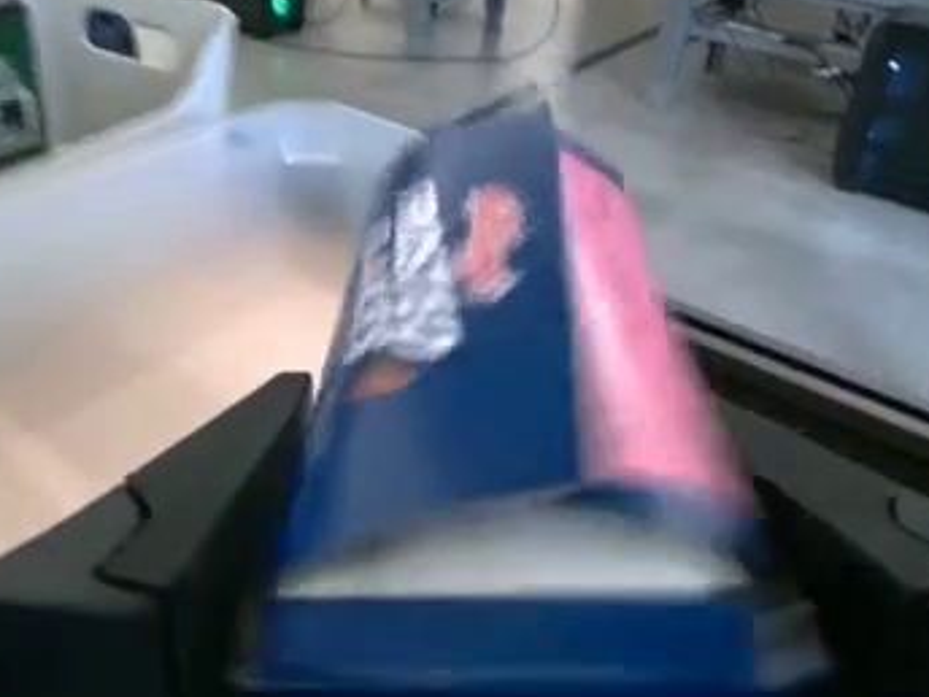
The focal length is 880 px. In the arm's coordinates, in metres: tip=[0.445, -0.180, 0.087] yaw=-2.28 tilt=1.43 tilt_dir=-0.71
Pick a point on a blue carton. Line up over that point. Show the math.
Blue carton: at (503, 390)
Where the gripper would land: (488, 413)
Gap right in the picture ≈ -0.003 m
Gap up in the picture ≈ -0.025 m (measured parallel to the ground, though from here the point appears above the landing spot)
Picture right, in the arm's axes = (cos(yaw), sin(yaw)) = (cos(-2.28), sin(-2.28)) = (-0.651, -0.759)
Picture up, in the arm's axes = (-sin(yaw), cos(yaw)) = (0.759, -0.651)
Move = gap right * picture right + gap up * picture up = -0.003 * (-0.651, -0.759) + (-0.025) * (0.759, -0.651) = (-0.017, 0.019) m
New position = tip + move = (0.445, -0.180) + (-0.017, 0.019) = (0.428, -0.161) m
Distance to move = sqrt((-0.017)^2 + 0.019^2) = 0.025 m
Lined up already (within 0.02 m)? 0.025 >= 0.02, so no
